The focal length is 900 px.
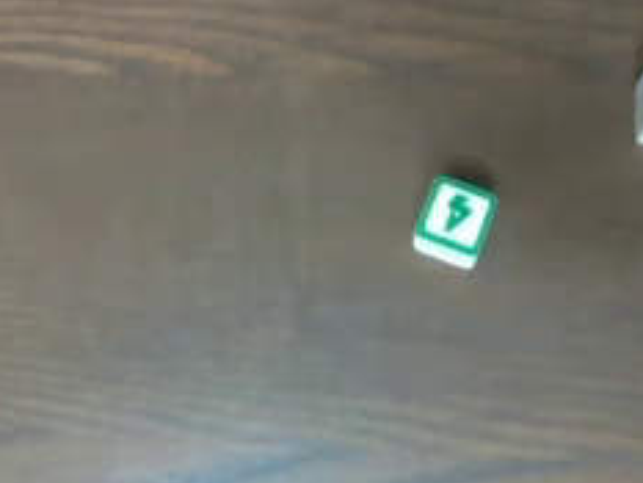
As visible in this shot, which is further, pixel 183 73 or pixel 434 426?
pixel 183 73

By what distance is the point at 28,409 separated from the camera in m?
0.425

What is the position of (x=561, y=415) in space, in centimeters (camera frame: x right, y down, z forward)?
(10.7, 7.8, 40.3)

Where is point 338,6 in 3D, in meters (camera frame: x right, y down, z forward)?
(0.008, -0.116, 0.452)

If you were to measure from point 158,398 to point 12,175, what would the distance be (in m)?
0.137

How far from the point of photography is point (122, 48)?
18.05 inches

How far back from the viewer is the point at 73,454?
1.376 ft

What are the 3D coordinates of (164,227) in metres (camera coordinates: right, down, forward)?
(-0.077, -0.007, 0.437)

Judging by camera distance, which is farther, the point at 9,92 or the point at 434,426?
the point at 9,92

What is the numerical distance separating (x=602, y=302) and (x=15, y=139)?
11.73 inches

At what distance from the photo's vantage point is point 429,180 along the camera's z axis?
43.0 cm

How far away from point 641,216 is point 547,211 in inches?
1.65

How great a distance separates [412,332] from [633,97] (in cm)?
15.2

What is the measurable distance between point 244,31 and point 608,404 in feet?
0.817

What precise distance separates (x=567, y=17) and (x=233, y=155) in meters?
0.174

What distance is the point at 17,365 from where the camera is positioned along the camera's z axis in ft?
1.412

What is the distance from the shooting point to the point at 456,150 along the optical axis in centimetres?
43.2

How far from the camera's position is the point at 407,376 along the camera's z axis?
16.23 inches

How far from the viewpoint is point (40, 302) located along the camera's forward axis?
1.430 ft

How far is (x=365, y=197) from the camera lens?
43.1 cm
